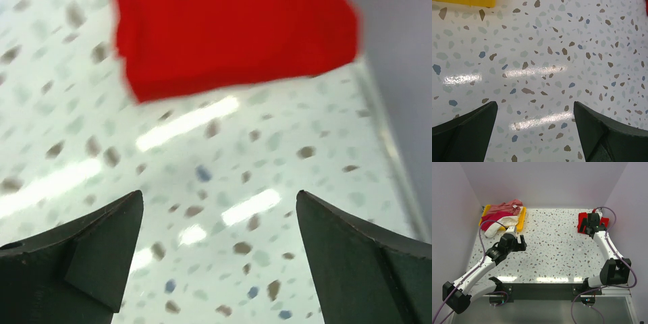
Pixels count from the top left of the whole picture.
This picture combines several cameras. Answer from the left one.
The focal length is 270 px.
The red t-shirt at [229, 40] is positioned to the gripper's right.
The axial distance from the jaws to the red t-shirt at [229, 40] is 204 millimetres.
